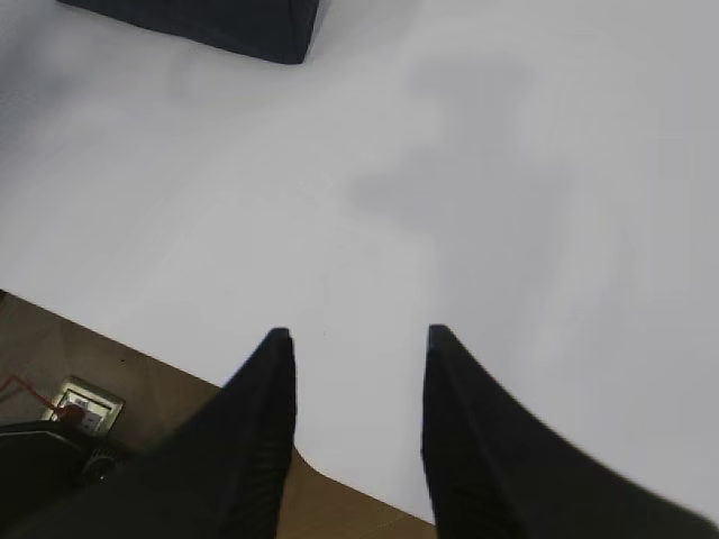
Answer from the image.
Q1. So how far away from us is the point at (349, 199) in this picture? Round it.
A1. Looks like 47 centimeters.

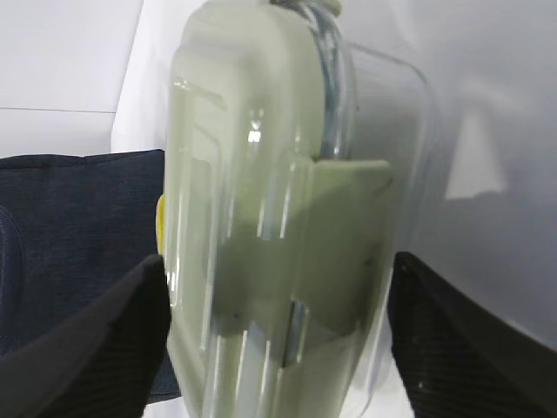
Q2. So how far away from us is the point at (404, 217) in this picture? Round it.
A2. Looks like 13 centimeters.

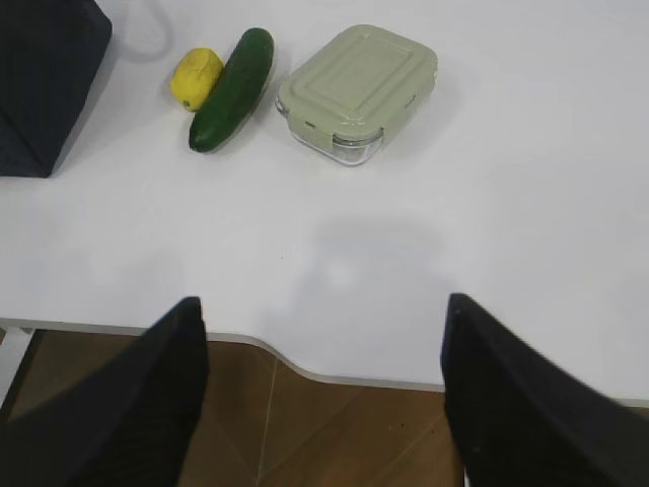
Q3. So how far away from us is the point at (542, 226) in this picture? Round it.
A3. Looks like 40 centimeters.

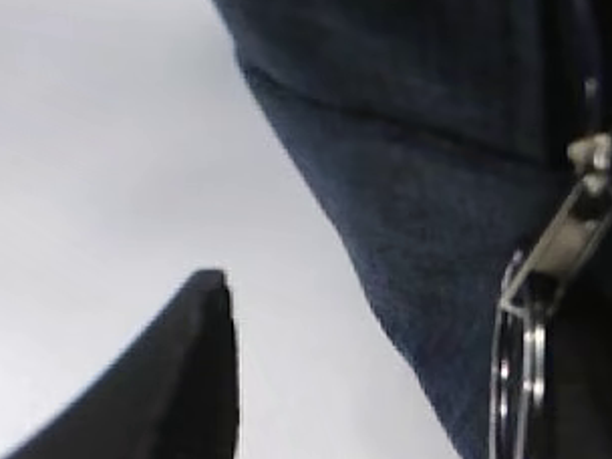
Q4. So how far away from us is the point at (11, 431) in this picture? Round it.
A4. Looks like 19 centimeters.

